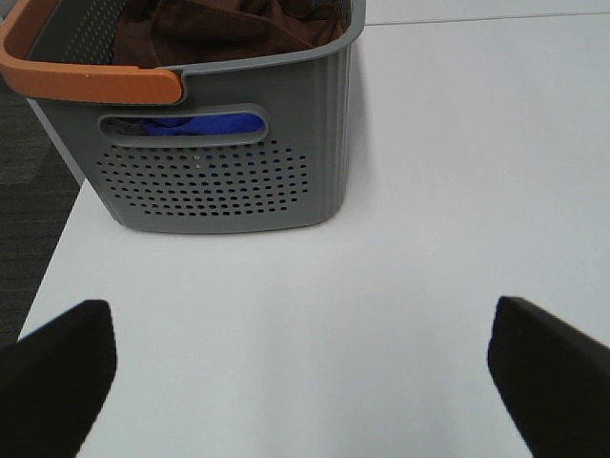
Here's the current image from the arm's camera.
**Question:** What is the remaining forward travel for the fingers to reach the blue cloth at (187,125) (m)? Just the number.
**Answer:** 0.247

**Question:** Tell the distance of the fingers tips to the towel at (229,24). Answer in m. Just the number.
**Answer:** 0.407

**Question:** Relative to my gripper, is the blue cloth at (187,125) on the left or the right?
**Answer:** left

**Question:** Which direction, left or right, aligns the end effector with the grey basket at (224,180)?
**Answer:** left

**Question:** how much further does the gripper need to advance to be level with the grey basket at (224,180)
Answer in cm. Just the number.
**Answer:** 26.7

